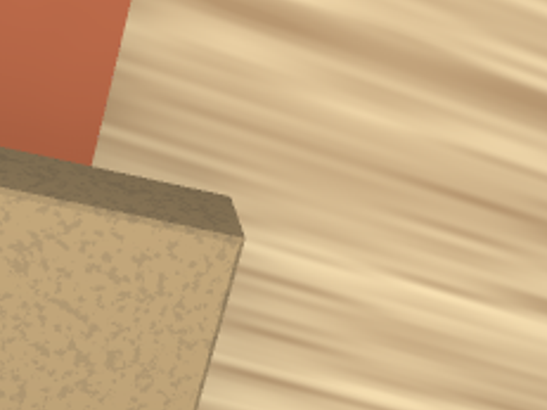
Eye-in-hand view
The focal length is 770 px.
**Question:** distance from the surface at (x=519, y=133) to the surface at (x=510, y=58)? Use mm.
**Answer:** about 13 mm

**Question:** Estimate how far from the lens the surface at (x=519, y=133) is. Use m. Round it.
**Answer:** about 0.14 m

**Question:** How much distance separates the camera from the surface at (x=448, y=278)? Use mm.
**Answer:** about 146 mm

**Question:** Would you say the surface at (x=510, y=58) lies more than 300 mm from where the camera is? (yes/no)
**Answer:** no

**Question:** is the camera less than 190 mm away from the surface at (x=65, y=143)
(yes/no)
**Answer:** yes

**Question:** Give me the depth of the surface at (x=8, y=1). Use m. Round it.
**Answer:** about 0.12 m

